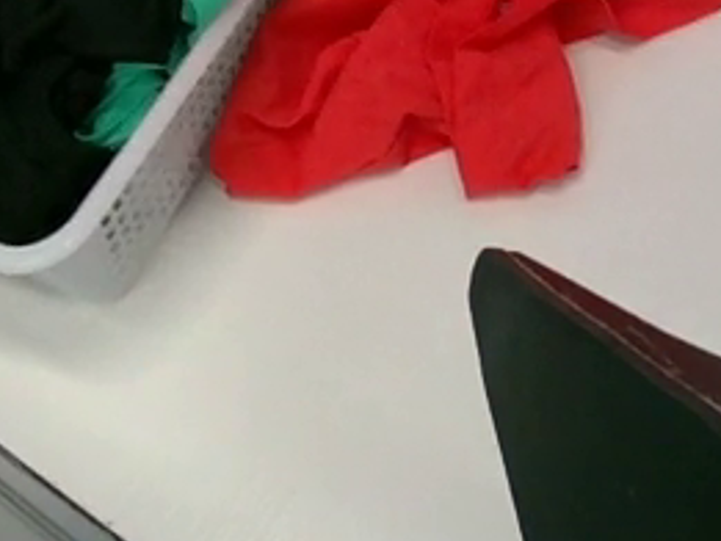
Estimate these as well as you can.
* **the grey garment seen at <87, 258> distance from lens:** no grey garment in this image
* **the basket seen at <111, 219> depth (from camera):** 20.8in
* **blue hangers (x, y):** not in view
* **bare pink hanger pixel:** can't see any bare pink hanger
